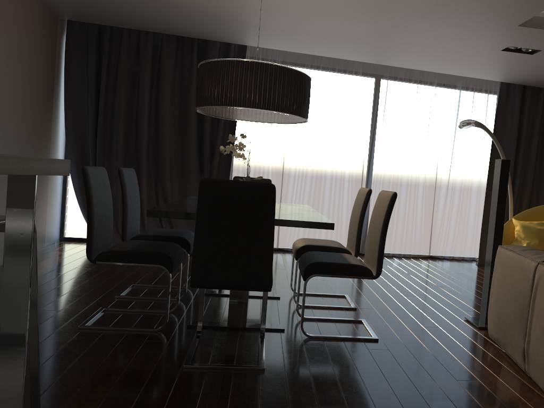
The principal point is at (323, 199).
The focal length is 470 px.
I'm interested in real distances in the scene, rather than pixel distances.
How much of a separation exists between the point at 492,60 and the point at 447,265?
8.72 feet

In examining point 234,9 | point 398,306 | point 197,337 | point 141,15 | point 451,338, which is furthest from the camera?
point 141,15

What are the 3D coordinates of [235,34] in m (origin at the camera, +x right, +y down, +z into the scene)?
(-0.96, -1.80, 5.12)

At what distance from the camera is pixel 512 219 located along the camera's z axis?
5.35m

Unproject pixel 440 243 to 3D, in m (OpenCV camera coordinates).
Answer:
(1.69, 0.64, 6.74)

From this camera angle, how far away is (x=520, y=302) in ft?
8.80

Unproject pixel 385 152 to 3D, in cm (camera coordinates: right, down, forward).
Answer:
(87, -65, 649)

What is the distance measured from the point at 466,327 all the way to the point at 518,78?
3807mm

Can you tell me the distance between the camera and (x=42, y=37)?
4.70 meters

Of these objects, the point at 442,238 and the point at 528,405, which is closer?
the point at 528,405

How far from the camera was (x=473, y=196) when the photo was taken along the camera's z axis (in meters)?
6.80

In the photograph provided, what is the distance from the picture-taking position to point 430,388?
2358mm

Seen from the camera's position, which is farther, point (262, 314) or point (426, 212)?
point (426, 212)

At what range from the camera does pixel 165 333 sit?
2.82 meters

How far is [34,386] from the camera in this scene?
165 centimetres

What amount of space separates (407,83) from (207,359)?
4988 mm

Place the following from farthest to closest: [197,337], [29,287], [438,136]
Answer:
[438,136] > [197,337] > [29,287]

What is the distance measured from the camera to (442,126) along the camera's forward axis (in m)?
6.61

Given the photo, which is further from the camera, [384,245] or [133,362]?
[384,245]

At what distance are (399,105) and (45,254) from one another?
4593 millimetres

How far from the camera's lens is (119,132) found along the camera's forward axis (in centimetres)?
541

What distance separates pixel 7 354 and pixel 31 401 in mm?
598

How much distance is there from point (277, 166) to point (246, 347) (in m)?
3.65
